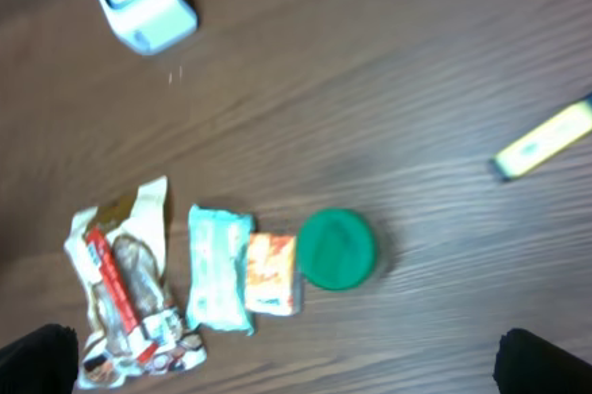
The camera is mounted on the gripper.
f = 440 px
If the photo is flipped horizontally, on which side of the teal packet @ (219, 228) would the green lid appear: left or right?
Left.
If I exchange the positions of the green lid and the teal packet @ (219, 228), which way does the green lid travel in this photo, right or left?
Left.
